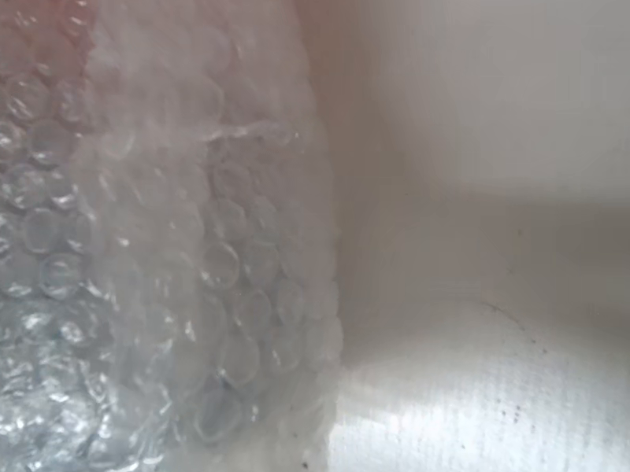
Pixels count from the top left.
Is the surface at (579, 195) more remote from the camera than the surface at (1, 194)? -> yes
How far does the surface at (363, 412) lie from the point of view of this shot? I need it in inches. -> roughly 6.8 inches
Range to the surface at (430, 109)? I need it in inches. -> roughly 6.0 inches
